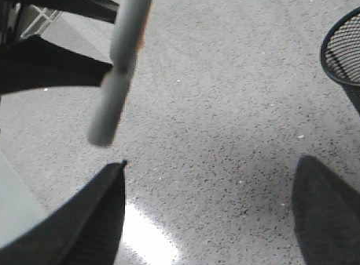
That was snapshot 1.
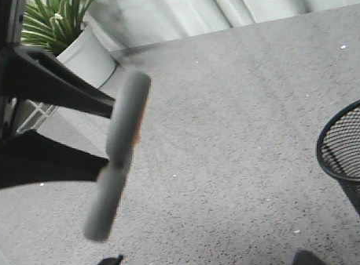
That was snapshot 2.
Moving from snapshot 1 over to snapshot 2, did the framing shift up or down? up
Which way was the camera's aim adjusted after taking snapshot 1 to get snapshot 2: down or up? up
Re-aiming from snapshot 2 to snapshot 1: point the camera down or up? down
